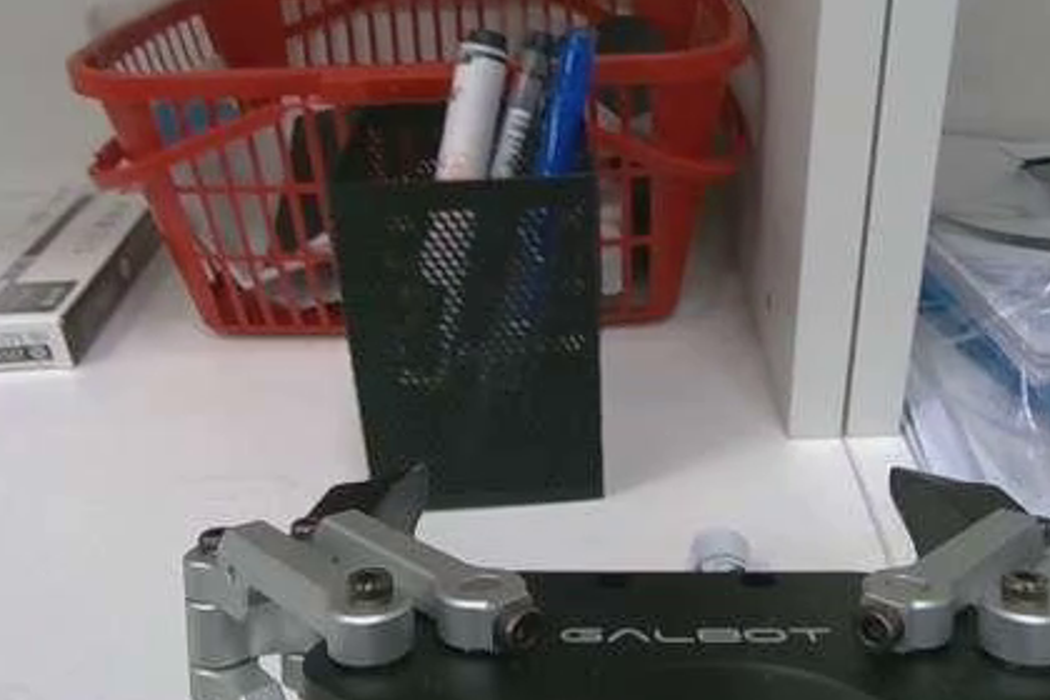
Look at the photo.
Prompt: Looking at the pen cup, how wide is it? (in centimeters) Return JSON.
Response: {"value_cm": 7.0}

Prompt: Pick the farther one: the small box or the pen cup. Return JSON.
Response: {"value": "small box"}

